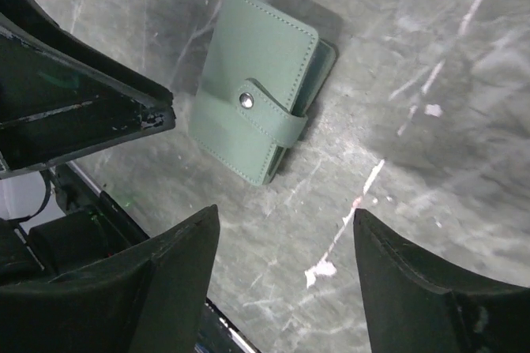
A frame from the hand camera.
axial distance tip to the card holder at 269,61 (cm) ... 8.8
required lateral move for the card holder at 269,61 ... left
